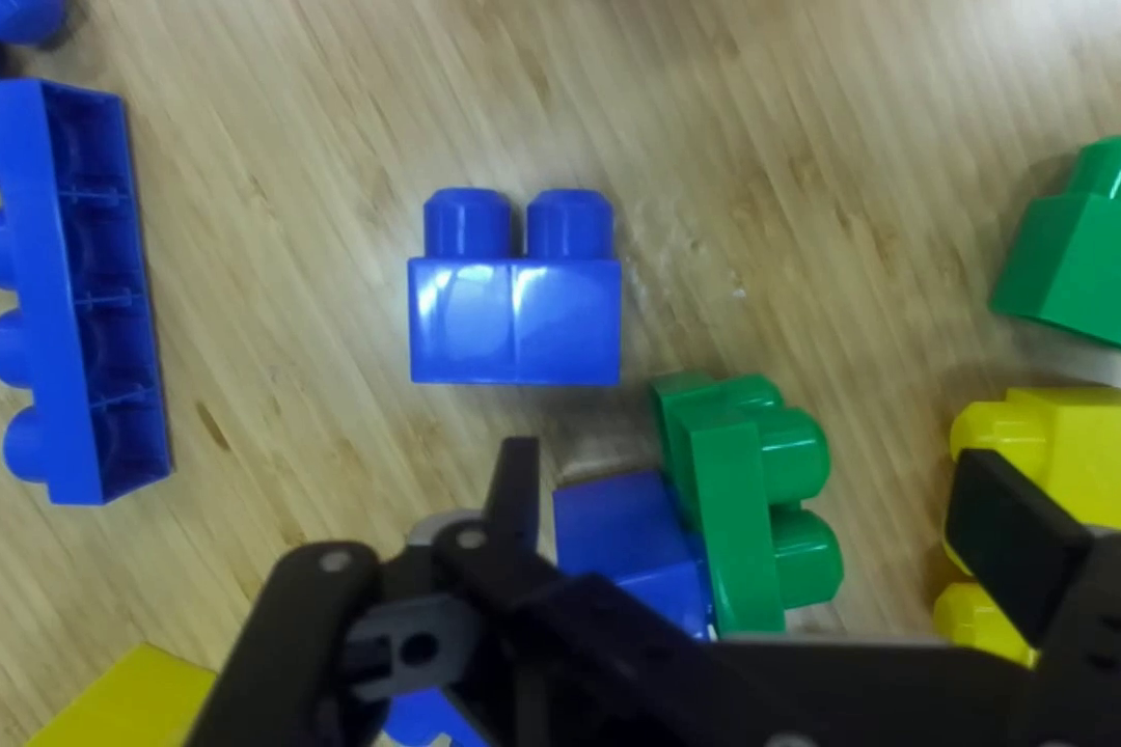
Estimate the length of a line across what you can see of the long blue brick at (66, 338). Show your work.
True size ≈ 12.5 cm
Opposite edges: (31, 79), (89, 505)
Apparent size = √((89 - 31)² + (505 - 79)²) = 430 px
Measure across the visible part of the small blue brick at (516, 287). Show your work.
True size ≈ 6.1 cm
Opposite edges: (408, 287), (621, 287)
Apparent size = 621 - 408 = 213 px
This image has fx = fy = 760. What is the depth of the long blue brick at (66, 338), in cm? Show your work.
Depth = focal length × true size / apparent size = 760 × 12.5 / 430 = 22.1 cm
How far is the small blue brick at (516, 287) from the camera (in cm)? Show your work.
Depth = focal length × true size / apparent size = 760 × 6.1 / 213 = 21.8 cm
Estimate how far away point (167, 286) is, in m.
0.257
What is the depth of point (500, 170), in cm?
24.8
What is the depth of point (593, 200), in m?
0.223
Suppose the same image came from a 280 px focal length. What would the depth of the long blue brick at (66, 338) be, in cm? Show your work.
Depth = focal length × true size / apparent size = 280 × 12.5 / 430 = 8.1 cm
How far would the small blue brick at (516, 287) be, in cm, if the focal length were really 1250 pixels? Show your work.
Depth = focal length × true size / apparent size = 1250 × 6.1 / 213 = 35.8 cm
